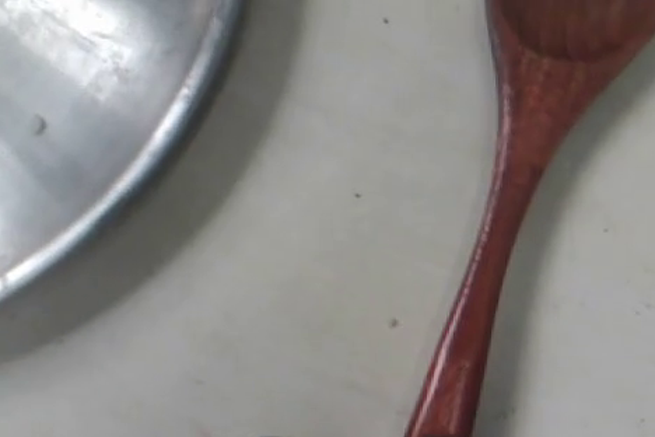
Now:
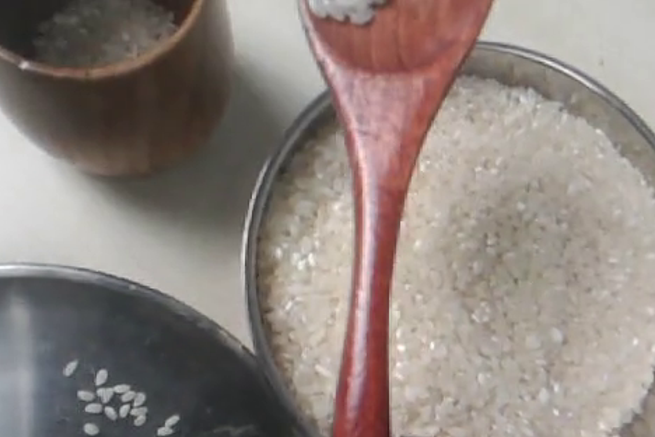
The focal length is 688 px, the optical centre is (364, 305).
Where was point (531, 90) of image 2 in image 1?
out of view
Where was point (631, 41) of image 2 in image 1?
out of view
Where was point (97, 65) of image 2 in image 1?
out of view
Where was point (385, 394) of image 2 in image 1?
moved
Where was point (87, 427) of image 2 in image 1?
out of view
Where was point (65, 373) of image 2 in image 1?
out of view
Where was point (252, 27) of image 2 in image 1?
out of view
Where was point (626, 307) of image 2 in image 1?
out of view
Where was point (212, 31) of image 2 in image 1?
out of view
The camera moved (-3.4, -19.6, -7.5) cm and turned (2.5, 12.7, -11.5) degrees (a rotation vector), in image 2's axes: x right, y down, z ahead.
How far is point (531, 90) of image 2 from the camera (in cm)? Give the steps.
Same point in image 1: out of view, so can't triangulate
Depth ~ 21.5 cm
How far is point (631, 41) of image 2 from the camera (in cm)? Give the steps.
Same point in image 1: out of view, so can't triangulate
Depth ~ 29.7 cm
